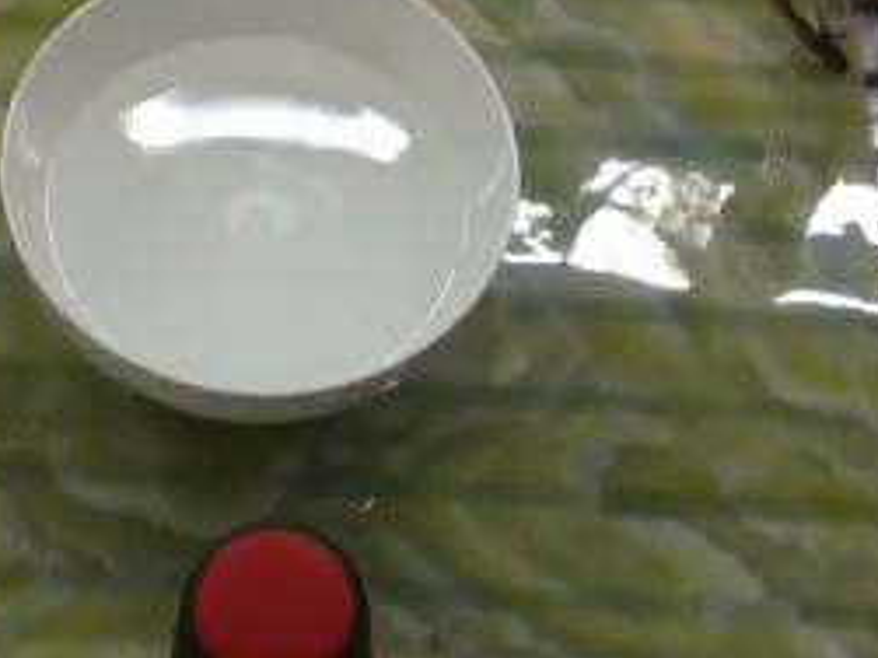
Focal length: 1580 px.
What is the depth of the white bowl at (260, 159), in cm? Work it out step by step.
Physical span ~ 17.5 cm
Opposite edges: (85, 6), (424, 345)
Span in pixels = sqrt((424 - 85)**2 + (345 - 6)**2) = 479 px
Depth = focal length * physical span / span in pixels = 1580 * 17.5 / 479 = 57.7 cm
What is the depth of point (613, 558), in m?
0.586
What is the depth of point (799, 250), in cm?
65.1
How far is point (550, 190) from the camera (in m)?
0.654
